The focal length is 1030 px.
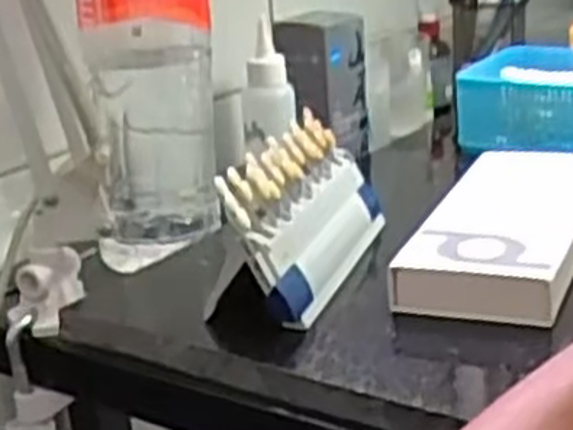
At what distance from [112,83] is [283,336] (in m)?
0.213

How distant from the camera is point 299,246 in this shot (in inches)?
22.76

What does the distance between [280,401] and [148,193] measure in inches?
10.23

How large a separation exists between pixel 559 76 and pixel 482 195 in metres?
0.203

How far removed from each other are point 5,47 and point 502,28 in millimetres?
662

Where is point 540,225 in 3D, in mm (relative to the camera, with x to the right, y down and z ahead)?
(171, 7, 685)

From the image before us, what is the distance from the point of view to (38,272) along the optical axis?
612 mm

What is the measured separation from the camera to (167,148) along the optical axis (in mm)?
751

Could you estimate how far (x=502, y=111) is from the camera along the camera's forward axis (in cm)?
81.1

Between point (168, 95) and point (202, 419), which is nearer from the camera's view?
point (202, 419)

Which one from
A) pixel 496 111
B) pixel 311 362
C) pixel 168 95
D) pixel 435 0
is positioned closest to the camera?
pixel 311 362

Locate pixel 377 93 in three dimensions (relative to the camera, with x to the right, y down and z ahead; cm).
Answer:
(8.0, -10.7, 90.3)

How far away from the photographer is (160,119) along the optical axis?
733mm

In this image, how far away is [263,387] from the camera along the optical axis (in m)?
0.523

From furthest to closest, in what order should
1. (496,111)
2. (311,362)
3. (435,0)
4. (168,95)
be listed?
(435,0), (496,111), (168,95), (311,362)

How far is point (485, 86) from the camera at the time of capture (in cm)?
81.1

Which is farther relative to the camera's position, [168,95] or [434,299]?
[168,95]

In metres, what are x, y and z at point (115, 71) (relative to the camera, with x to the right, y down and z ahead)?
(-0.107, -0.090, 0.653)

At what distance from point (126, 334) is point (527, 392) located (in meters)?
0.290

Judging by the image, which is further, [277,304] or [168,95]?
[168,95]

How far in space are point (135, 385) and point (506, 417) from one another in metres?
0.285

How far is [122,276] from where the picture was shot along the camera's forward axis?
699mm

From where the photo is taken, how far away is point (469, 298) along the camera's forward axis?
548 millimetres
